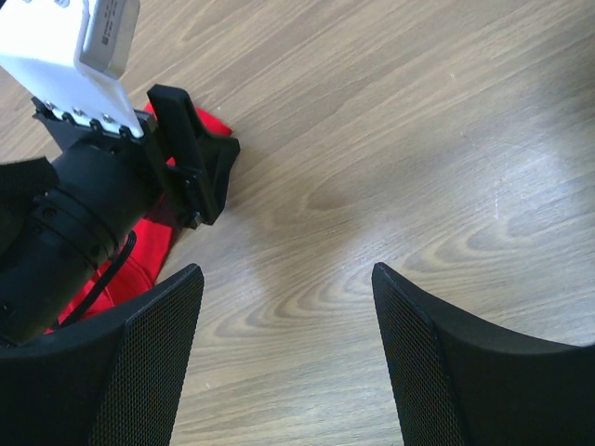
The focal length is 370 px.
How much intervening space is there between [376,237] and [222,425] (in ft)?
0.671

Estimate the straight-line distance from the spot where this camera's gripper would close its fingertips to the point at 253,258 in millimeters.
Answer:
157

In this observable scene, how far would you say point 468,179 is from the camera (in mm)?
231

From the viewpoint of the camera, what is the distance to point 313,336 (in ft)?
0.891

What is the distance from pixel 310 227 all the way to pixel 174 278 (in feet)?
0.528

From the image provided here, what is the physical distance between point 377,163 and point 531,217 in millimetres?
101

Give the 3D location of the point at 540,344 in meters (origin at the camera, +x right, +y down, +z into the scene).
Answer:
(0.046, 0.023, 0.069)

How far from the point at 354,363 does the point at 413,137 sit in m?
0.163

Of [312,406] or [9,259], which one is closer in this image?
[9,259]

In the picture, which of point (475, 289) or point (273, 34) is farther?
point (273, 34)

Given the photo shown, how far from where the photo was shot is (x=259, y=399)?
28.9 cm

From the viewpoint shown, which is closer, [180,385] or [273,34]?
[180,385]

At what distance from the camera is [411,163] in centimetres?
24.8

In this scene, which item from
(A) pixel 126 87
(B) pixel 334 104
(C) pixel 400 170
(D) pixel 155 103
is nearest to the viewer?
(D) pixel 155 103

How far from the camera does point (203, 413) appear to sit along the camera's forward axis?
1.031ft

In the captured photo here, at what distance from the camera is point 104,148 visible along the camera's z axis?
201 millimetres

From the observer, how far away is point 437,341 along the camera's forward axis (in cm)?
8.0

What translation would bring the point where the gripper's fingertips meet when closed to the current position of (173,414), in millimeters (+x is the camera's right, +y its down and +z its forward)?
(-35, 41, -33)

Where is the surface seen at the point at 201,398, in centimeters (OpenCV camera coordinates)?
(-8.6, 15.1, 31.6)

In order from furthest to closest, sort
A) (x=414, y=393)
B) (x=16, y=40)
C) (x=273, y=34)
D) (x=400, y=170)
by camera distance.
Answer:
(x=273, y=34)
(x=400, y=170)
(x=16, y=40)
(x=414, y=393)

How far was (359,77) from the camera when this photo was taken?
10.64 inches

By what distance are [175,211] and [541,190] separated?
22.4 centimetres

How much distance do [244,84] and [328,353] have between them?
0.235 metres

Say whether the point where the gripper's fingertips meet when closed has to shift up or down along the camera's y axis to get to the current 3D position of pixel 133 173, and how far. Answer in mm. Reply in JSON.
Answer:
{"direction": "up", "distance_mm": 49}

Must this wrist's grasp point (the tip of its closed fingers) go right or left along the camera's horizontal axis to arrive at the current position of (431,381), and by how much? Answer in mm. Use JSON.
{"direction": "right", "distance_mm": 37}

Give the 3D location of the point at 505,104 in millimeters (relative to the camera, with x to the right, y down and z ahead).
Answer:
(127, -75, 224)

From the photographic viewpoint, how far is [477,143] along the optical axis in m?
0.230
